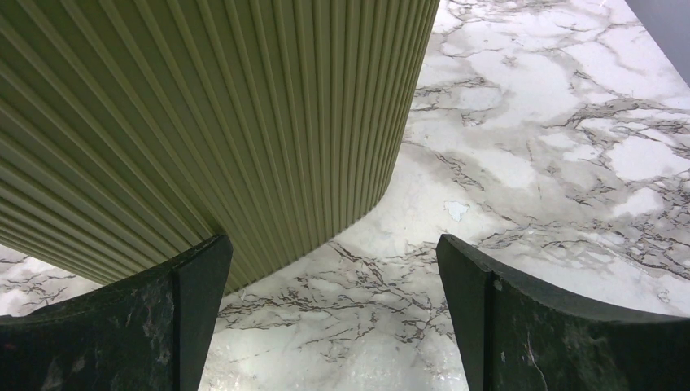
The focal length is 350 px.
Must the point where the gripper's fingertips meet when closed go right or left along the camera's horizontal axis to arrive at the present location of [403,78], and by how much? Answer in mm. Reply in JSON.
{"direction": "right", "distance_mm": 30}

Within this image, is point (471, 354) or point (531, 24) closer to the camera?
point (471, 354)

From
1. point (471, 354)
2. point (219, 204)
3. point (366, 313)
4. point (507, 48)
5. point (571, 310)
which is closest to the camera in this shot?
point (571, 310)

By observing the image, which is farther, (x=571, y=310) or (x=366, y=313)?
(x=366, y=313)

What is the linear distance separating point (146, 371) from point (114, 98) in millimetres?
68

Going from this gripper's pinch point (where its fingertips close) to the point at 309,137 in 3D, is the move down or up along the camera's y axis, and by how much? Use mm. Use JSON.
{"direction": "up", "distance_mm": 42}

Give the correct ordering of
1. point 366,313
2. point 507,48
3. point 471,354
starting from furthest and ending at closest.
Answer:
point 507,48 > point 366,313 > point 471,354

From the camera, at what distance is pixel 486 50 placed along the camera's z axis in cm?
32.4

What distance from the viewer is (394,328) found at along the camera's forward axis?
0.634 feet

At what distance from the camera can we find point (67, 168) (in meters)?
0.091

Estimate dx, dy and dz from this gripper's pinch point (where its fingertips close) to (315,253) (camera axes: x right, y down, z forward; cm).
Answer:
(-1.3, 1.6, 6.8)

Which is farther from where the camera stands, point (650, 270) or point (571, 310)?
point (650, 270)

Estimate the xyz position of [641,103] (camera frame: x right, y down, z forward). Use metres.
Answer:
(0.241, -0.078, 0.285)

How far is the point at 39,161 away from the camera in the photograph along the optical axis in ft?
0.286

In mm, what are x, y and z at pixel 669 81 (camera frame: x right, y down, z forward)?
(276, -100, 299)

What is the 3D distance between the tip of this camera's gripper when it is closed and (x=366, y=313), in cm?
7.0

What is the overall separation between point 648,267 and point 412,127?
17.5 cm

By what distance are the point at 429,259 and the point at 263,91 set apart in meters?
0.149

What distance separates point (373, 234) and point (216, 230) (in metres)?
0.106

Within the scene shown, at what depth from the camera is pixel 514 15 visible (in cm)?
35.5

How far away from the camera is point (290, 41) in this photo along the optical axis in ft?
0.329

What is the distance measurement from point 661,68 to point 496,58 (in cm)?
14.3

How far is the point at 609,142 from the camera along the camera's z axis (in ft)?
0.866

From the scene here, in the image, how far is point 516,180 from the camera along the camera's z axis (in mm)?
247

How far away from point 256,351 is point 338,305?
0.164 feet

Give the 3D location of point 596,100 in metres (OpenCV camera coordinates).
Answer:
(0.205, -0.080, 0.288)

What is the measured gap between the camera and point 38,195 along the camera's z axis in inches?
3.72
